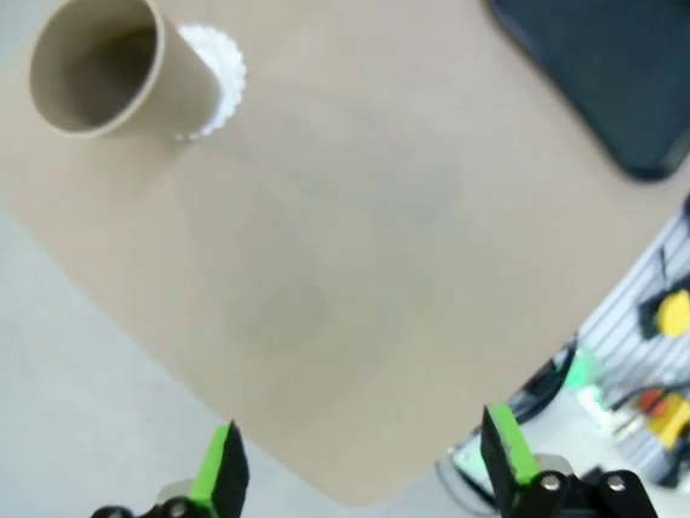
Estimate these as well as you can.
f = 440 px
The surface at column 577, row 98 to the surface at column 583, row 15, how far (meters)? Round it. 0.09m
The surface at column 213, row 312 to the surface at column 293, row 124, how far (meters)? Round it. 0.17m
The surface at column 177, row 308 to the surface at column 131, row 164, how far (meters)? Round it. 0.13m
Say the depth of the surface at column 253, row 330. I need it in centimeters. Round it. 38cm
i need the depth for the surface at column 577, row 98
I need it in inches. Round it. 13in
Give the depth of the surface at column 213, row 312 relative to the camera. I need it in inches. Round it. 15in
